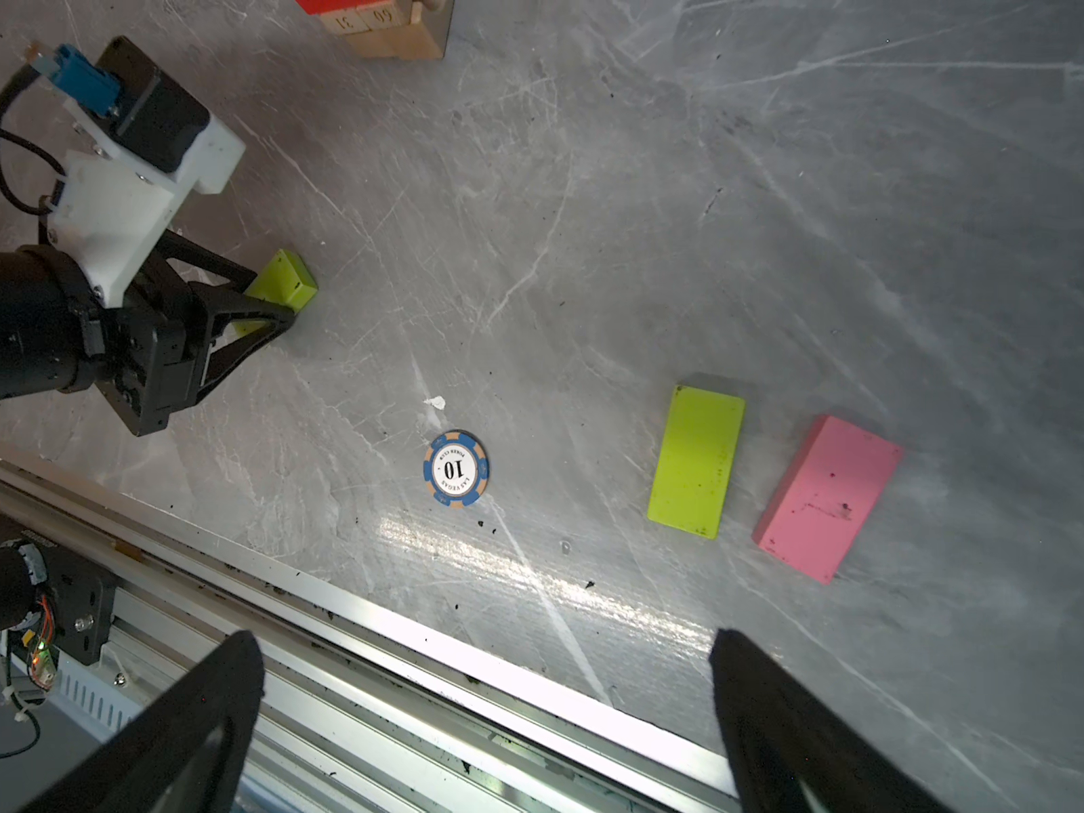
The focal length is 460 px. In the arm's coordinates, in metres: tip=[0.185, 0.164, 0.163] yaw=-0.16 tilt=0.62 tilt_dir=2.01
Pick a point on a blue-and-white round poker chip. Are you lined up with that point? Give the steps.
Blue-and-white round poker chip: at (456, 468)
Where the gripper would land if lowered vertically: (589, 508)
Offset right in the image ≈ -0.074 m
Offset up in the image ≈ 0.017 m
Image right, in the arm's axes = (cos(yaw), sin(yaw)) = (cos(-0.16), sin(-0.16)) = (0.987, -0.159)
Image up, in the arm's axes = (-sin(yaw), cos(yaw)) = (0.159, 0.987)
Move = offset right × image right + offset up × image up = -0.074 × (0.987, -0.159) + 0.017 × (0.159, 0.987) = (-0.070, 0.029) m
Goal = tip + move = (0.185, 0.164) + (-0.070, 0.029) = (0.115, 0.193) m
Length of the move = √((-0.070)² + 0.029²) = 0.076 m
Lined up (within 0.02 m)? 0.076 ≥ 0.02, so no
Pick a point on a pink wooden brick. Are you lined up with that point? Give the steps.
Pink wooden brick: at (826, 496)
Where the gripper would land if lowered vertically: (589, 508)
Offset right in the image ≈ 0.098 m
Offset up in the image ≈ 0.015 m
Image right, in the arm's axes = (cos(yaw), sin(yaw)) = (cos(-0.16), sin(-0.16)) = (0.987, -0.159)
Image up, in the arm's axes = (-sin(yaw), cos(yaw)) = (0.159, 0.987)
Move = offset right × image right + offset up × image up = 0.098 × (0.987, -0.159) + 0.015 × (0.159, 0.987) = (0.099, -0.001) m
Goal = tip + move = (0.185, 0.164) + (0.099, -0.001) = (0.284, 0.163) m
Length of the move = √(0.099² + (-0.001)²) = 0.099 m
Lined up (within 0.02 m)? 0.099 ≥ 0.02, so no
